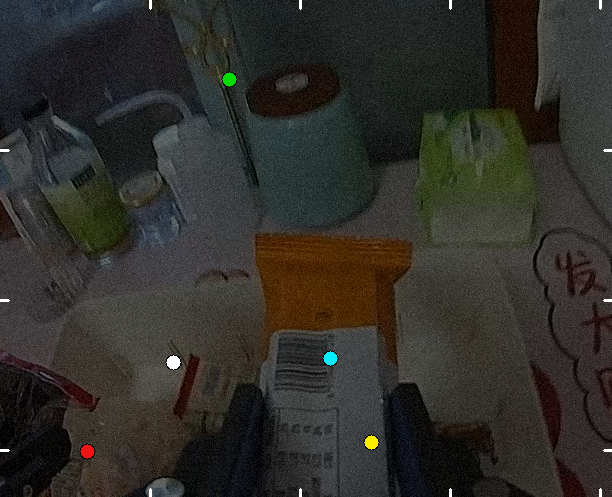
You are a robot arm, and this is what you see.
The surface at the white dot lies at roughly 0.39 metres from the camera.
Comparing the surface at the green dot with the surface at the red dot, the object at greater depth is the surface at the green dot.
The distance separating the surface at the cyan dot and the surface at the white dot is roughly 0.30 metres.
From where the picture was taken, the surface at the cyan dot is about 0.12 metres away.
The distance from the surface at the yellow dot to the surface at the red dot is 0.26 metres.
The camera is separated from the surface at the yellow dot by 0.10 metres.
